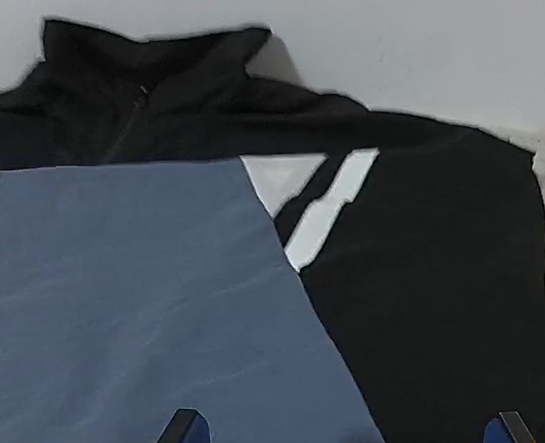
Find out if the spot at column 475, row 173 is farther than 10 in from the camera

Yes.

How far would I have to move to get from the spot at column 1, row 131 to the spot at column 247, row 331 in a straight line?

28.1 cm.

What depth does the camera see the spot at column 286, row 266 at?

25.2 cm.

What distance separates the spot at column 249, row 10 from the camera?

38.9 cm.

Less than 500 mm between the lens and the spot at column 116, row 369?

Yes.

